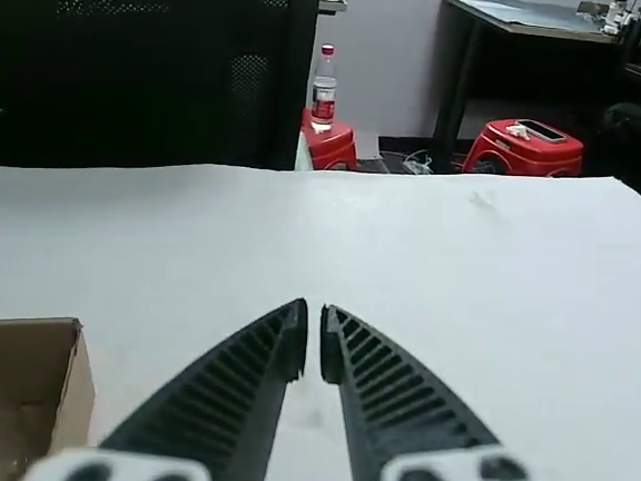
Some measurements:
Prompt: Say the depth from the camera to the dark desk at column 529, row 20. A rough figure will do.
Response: approx. 1.7 m

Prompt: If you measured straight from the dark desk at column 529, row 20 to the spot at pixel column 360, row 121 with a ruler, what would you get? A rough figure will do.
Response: approx. 0.8 m

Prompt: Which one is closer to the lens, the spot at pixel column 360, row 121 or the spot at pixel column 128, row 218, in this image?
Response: the spot at pixel column 128, row 218

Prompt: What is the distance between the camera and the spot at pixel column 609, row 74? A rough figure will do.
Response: approx. 1.8 m

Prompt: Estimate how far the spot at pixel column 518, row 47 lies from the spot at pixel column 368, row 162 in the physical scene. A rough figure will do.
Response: approx. 0.7 m

